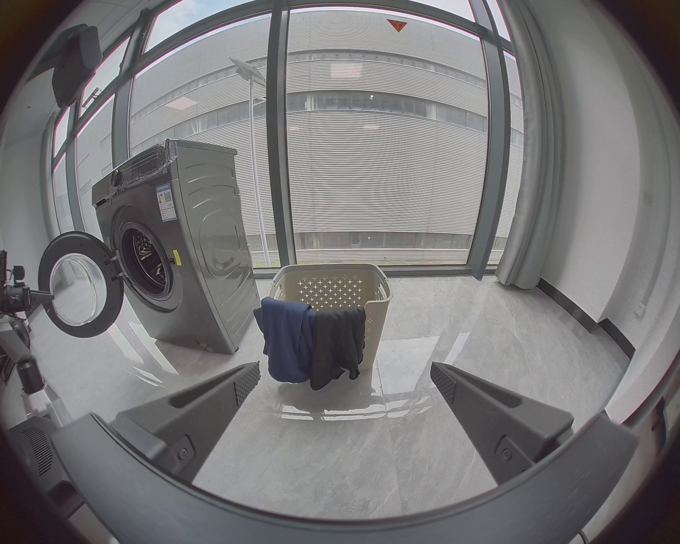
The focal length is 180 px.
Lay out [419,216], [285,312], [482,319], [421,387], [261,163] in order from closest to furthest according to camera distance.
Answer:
[285,312]
[421,387]
[482,319]
[261,163]
[419,216]

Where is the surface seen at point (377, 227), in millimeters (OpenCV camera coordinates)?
(261, -306, 1259)

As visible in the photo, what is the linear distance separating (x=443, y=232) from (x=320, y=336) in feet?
4.098

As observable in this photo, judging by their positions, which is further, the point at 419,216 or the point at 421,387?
the point at 419,216

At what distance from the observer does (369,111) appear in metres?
0.887

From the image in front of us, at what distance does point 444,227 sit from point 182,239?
152.9 cm

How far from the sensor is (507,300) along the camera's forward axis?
3.324ft

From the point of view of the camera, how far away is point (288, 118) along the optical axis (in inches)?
34.91

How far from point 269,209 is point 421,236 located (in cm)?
110.2

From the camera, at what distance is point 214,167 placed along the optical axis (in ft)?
1.798

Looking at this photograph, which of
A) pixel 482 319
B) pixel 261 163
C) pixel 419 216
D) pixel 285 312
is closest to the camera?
pixel 285 312

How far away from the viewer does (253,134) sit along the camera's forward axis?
90.8 cm

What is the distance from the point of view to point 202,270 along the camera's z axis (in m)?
0.532

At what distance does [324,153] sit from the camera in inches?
39.68

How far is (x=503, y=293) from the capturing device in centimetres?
109.0

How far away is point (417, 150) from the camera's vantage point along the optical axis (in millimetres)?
1003

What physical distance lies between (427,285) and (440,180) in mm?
747

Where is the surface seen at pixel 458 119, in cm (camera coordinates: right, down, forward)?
(78.7, -102.1, 87.4)

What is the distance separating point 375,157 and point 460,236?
2.960 feet

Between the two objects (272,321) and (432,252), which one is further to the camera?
(432,252)

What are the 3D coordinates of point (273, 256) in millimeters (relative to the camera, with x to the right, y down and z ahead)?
(-504, -112, 1328)

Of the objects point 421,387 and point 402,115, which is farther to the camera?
point 402,115

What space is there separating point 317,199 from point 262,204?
0.366m
